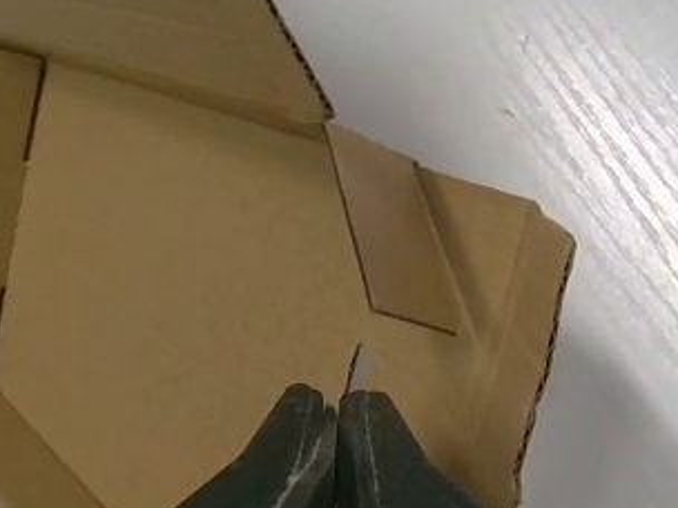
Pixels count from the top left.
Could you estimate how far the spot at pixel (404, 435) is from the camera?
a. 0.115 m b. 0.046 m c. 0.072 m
a

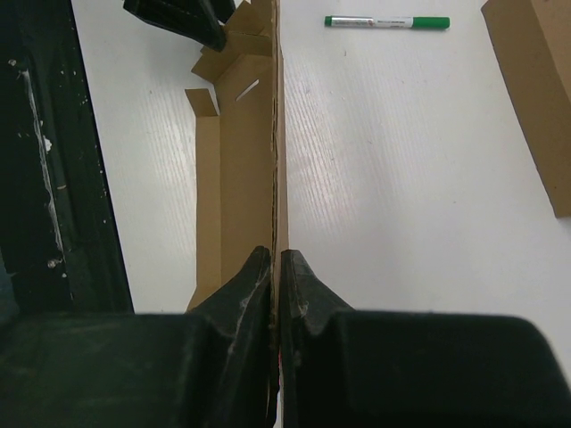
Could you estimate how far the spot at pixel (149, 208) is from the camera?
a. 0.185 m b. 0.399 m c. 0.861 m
b

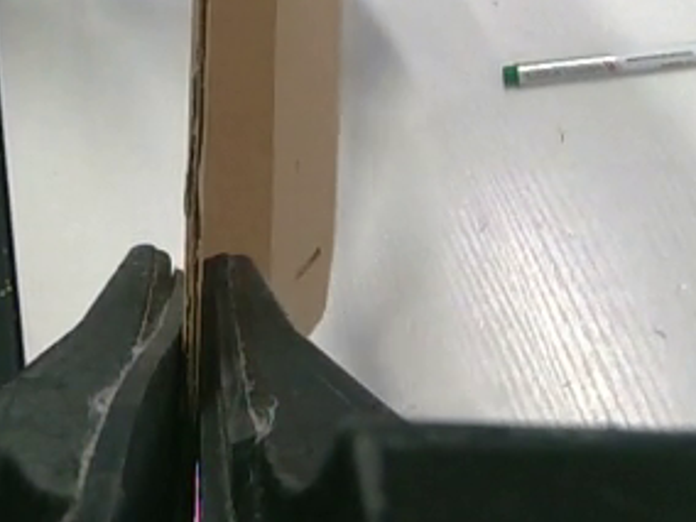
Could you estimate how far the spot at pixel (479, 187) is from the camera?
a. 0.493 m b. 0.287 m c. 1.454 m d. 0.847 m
a

